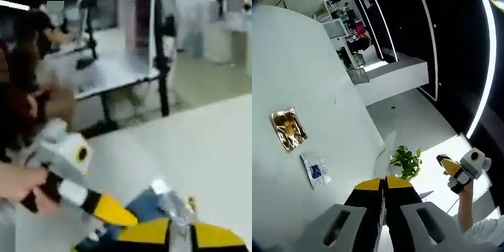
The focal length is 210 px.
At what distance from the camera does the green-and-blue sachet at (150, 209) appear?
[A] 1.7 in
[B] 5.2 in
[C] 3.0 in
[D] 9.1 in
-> [D] 9.1 in
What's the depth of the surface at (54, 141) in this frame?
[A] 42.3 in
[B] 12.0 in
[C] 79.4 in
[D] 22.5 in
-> [B] 12.0 in
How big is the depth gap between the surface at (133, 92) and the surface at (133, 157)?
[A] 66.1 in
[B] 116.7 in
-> [A] 66.1 in
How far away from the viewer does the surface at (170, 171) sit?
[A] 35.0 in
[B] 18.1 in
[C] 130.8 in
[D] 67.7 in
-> [B] 18.1 in
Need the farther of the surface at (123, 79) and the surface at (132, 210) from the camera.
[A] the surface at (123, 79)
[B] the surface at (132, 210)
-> [A] the surface at (123, 79)
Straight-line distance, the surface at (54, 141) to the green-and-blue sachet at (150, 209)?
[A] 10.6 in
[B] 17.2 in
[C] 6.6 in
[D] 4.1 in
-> [C] 6.6 in
